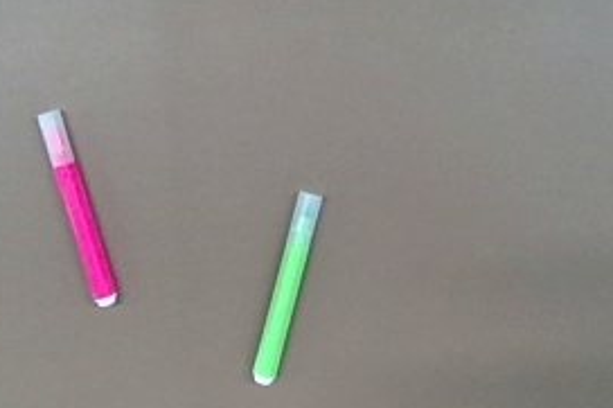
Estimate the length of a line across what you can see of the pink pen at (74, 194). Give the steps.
Physical size: about 13.2 cm
Edges: (49, 111), (109, 305)
Apparent size = sqrt((109 - 49)^2 + (305 - 111)^2) = 203 px
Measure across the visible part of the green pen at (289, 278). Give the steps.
Physical size: about 13.2 cm
Edges: (262, 384), (311, 194)
Apparent size = sqrt((311 - 262)^2 + (384 - 194)^2) = 196 px
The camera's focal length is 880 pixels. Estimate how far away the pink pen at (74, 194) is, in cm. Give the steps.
Depth = focal length * physical size / apparent size = 880 * 13.2 / 203 = 57.2 cm
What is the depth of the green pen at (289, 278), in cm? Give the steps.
Depth = focal length * physical size / apparent size = 880 * 13.2 / 196 = 59.3 cm
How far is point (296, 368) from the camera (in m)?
0.591
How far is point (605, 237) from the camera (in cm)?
56.6
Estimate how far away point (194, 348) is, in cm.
59.2
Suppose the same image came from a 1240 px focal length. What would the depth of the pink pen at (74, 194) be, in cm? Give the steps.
Depth = focal length * physical size / apparent size = 1240 * 13.2 / 203 = 80.6 cm
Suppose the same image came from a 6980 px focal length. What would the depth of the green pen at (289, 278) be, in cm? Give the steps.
Depth = focal length * physical size / apparent size = 6980 * 13.2 / 196 = 470.1 cm
